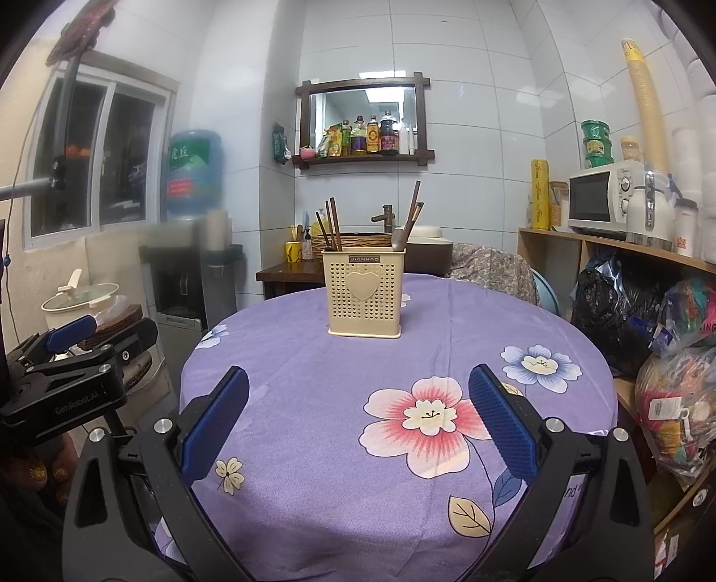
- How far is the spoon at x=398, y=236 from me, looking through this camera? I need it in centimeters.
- 48.4 cm
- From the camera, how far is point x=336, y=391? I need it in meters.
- 0.331 m
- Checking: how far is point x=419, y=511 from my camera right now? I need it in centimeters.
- 15.8 cm
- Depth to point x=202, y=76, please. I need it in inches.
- 39.6 in
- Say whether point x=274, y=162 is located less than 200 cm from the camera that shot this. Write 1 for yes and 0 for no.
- 1
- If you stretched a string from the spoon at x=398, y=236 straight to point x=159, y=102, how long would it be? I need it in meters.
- 1.411 m
